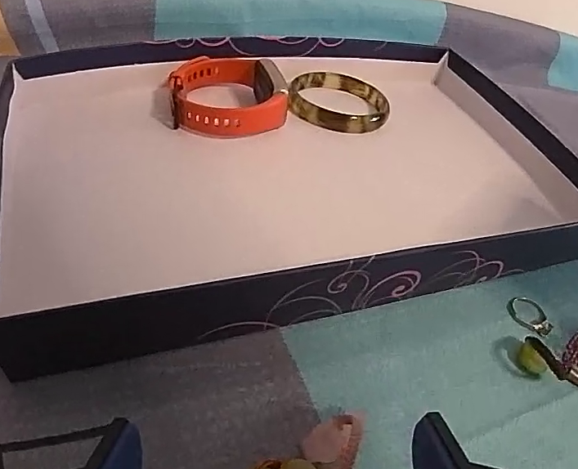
- Which is closest to the camera between the point at (400, 246) and the point at (323, 296)?
- The point at (323, 296)
- Distance of the point at (360, 452) from the lens?
- Approx. 14.4 cm
- Report the depth value at the point at (470, 144).
- Approx. 30.1 cm
